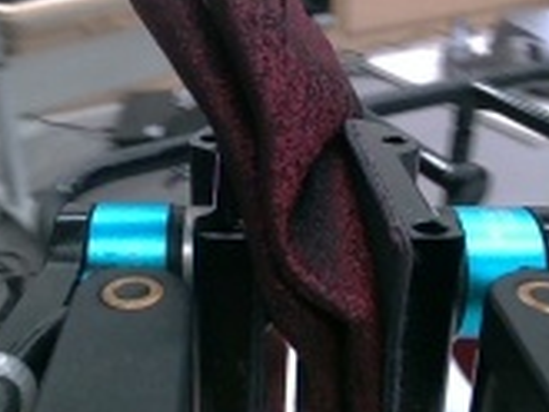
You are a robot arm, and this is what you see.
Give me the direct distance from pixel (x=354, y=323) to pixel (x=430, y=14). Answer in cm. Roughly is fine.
The estimated distance from pixel (x=430, y=14) to pixel (x=354, y=323) is 310 centimeters.
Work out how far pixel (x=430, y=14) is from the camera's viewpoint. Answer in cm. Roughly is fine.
Along the camera's viewing axis, pixel (x=430, y=14) is 301 centimeters out.
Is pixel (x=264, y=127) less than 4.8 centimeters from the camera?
no
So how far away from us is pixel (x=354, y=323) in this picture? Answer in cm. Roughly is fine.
The distance between the lens and pixel (x=354, y=323) is 9 centimeters.
